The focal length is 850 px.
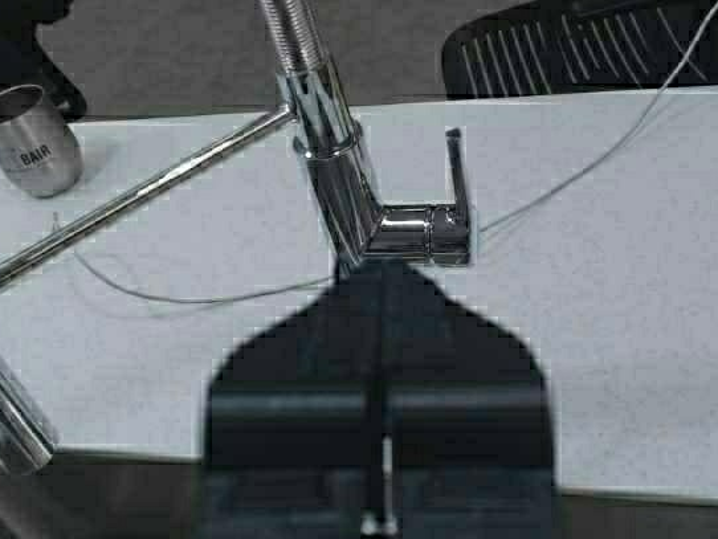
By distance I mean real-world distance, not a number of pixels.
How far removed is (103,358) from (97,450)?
0.098m

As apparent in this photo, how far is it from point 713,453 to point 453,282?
0.257 m

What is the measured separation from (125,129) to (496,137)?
455 mm

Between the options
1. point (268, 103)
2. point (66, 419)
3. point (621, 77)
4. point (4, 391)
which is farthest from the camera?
point (268, 103)

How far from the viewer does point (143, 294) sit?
2.645ft

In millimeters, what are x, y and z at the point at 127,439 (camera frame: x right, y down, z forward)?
(-180, 133, 684)

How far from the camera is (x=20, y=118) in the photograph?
0.890 metres

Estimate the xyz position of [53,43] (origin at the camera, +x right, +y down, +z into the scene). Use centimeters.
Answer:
(-111.1, -82.8, 313.7)

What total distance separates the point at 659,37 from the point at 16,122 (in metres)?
1.059

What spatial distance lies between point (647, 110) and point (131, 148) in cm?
57.5

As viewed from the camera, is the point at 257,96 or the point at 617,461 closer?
the point at 617,461

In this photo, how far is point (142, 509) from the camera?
72.4 cm

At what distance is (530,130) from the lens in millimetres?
846

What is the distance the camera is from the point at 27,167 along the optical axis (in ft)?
3.022

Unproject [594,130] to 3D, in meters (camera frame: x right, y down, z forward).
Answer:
(0.232, -0.138, 0.823)

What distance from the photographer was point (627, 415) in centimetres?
58.5

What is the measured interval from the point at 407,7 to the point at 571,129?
6.710 ft

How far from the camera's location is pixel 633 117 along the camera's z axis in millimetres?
823

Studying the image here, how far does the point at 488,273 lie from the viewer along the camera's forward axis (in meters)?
0.718

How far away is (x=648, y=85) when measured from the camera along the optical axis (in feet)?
4.416

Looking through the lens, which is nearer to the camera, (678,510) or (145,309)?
(678,510)

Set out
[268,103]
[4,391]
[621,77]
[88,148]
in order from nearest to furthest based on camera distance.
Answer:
[4,391] → [88,148] → [621,77] → [268,103]

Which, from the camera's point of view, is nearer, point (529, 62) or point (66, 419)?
point (66, 419)
